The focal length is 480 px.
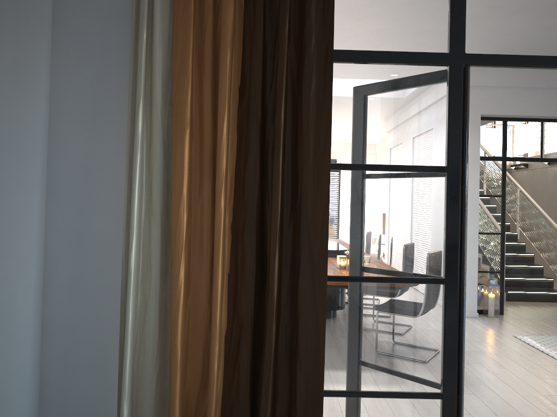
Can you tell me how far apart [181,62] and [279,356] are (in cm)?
121

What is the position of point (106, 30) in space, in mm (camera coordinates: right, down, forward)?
(-709, -683, 1991)

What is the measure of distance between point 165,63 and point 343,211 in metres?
1.00

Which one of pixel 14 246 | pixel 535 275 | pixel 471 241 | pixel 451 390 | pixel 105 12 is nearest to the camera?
pixel 14 246

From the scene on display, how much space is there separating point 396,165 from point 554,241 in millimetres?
7016

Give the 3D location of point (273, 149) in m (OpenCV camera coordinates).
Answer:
(-0.02, -0.18, 1.85)

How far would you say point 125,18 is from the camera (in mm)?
1992

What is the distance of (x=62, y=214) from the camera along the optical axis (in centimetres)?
198

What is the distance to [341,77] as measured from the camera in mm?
2219

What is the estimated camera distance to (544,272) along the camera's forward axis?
10.6 meters

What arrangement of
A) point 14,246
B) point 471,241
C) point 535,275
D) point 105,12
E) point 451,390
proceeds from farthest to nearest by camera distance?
1. point 535,275
2. point 471,241
3. point 451,390
4. point 105,12
5. point 14,246

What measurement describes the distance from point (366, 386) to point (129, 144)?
1491 mm

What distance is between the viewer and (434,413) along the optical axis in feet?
7.21

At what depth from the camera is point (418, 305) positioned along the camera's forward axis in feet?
7.24

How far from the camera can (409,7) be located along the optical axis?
2.23 meters

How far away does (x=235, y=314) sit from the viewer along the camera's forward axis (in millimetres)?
1885

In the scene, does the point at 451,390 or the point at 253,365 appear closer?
the point at 253,365

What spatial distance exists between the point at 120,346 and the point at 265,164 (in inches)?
36.1

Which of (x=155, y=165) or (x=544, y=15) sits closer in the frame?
(x=155, y=165)

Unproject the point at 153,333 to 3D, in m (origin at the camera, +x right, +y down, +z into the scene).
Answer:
(-0.49, 0.54, 1.89)

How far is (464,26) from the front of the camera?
2.22 m

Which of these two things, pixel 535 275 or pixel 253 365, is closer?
pixel 253 365

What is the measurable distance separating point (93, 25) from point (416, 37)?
1421 mm
